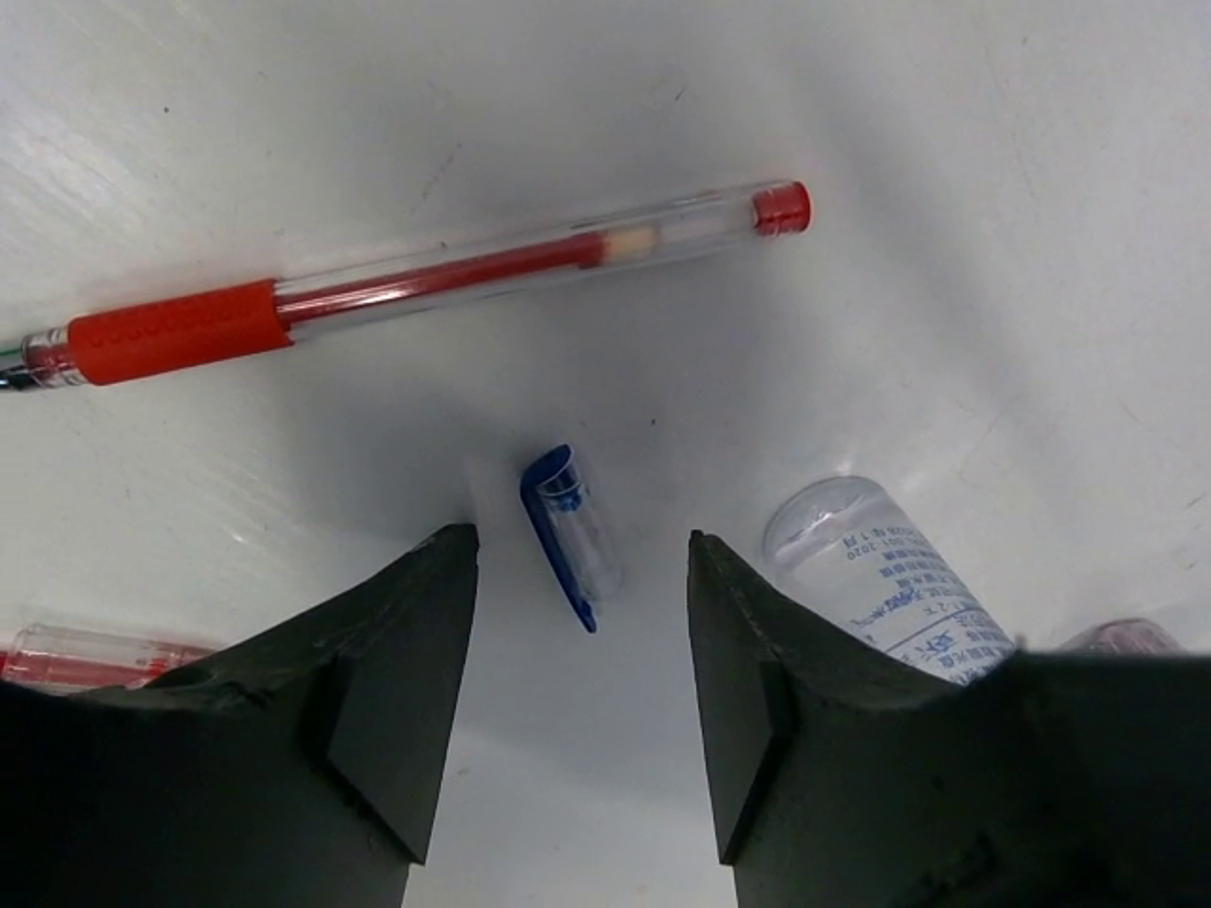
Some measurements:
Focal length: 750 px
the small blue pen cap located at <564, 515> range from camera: 14.9 cm.
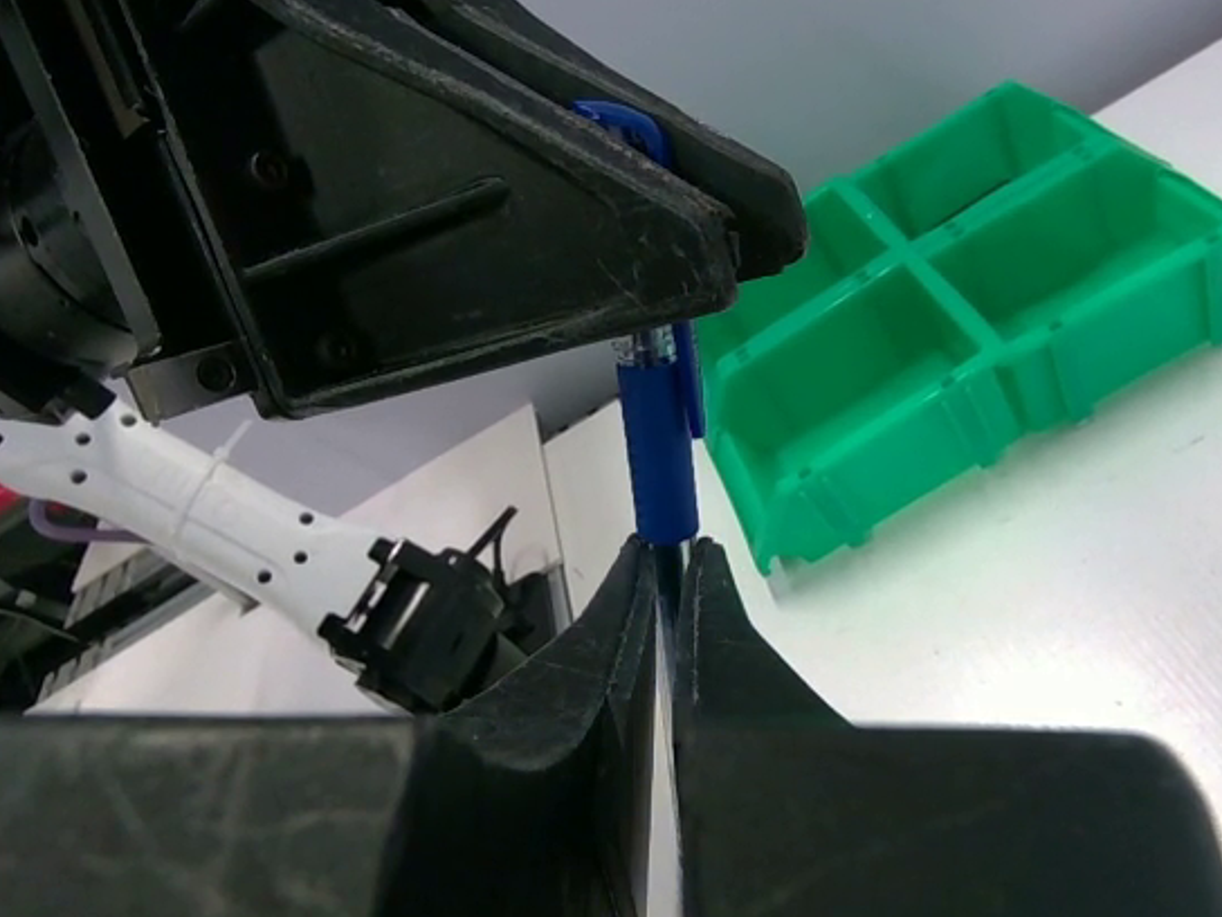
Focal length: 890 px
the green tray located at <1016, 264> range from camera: 55.6 cm.
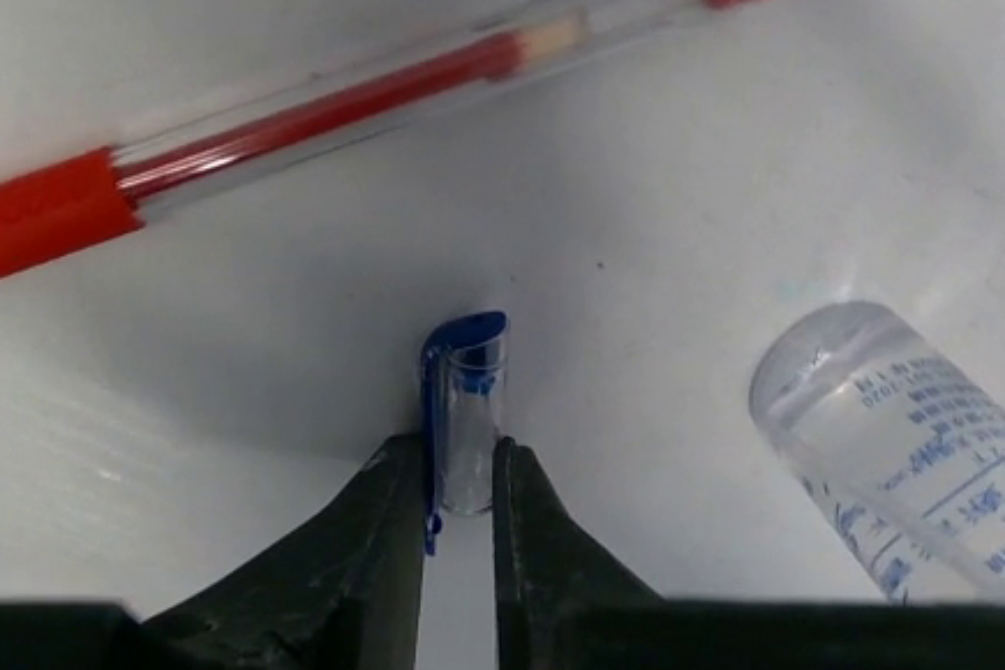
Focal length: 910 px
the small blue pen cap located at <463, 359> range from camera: 13.6 cm.
